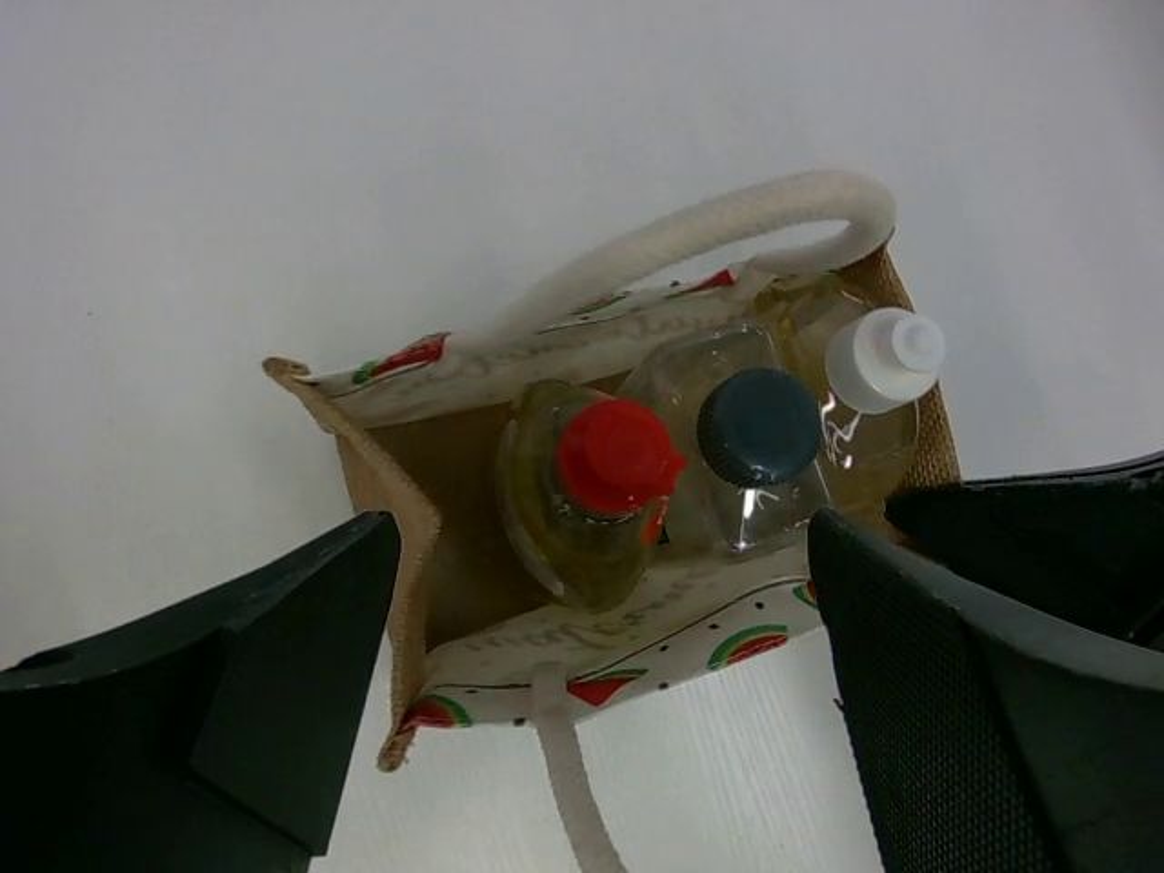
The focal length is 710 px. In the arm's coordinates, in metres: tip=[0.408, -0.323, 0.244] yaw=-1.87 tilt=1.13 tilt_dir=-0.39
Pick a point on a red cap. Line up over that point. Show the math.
Red cap: pixel (615, 453)
Spot straight below the gripper: (550, 560)
Error right in the image ≈ 0.009 m
Error up in the image ≈ 0.022 m
Image right, in the arm's axes = (cos(yaw), sin(yaw)) = (cos(-1.87), sin(-1.87)) = (-0.295, -0.956)
Image up, in the arm's axes = (-sin(yaw), cos(yaw)) = (0.956, -0.295)
Move = error right * image right + error up * image up = 0.009 * (-0.295, -0.956) + 0.022 * (0.956, -0.295) = (0.018, -0.015) m
Goal = tip + move = (0.408, -0.323) + (0.018, -0.015) = (0.426, -0.338) m
Length of the move = sqrt(0.018^2 + (-0.015)^2) = 0.023 m
Already lined up (within 0.02 m)? 0.023 >= 0.02, so no
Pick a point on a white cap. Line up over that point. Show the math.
White cap: pixel (886, 359)
Spot straight below the gripper: (550, 560)
Error right in the image ≈ 0.097 m
Error up in the image ≈ 0.058 m
Image right, in the arm's axes = (cos(yaw), sin(yaw)) = (cos(-1.87), sin(-1.87)) = (-0.295, -0.956)
Image up, in the arm's axes = (-sin(yaw), cos(yaw)) = (0.956, -0.295)
Move = error right * image right + error up * image up = 0.097 * (-0.295, -0.956) + 0.058 * (0.956, -0.295) = (0.027, -0.110) m
Goal = tip + move = (0.408, -0.323) + (0.027, -0.110) = (0.435, -0.433) m
Length of the move = sqrt(0.027^2 + (-0.110)^2) = 0.113 m
Already lined up (within 0.02 m)? 0.113 >= 0.02, so no
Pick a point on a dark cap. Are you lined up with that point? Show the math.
Dark cap: pixel (757, 430)
Spot straight below the gripper: (550, 560)
Error right in the image ≈ 0.056 m
Error up in the image ≈ 0.035 m
Image right, in the arm's axes = (cos(yaw), sin(yaw)) = (cos(-1.87), sin(-1.87)) = (-0.295, -0.956)
Image up, in the arm's axes = (-sin(yaw), cos(yaw)) = (0.956, -0.295)
Move = error right * image right + error up * image up = 0.056 * (-0.295, -0.956) + 0.035 * (0.956, -0.295) = (0.017, -0.064) m
Goal = tip + move = (0.408, -0.323) + (0.017, -0.064) = (0.425, -0.387) m
Length of the move = sqrt(0.017^2 + (-0.064)^2) = 0.066 m
Lined up (within 0.02 m)? 0.066 >= 0.02, so no
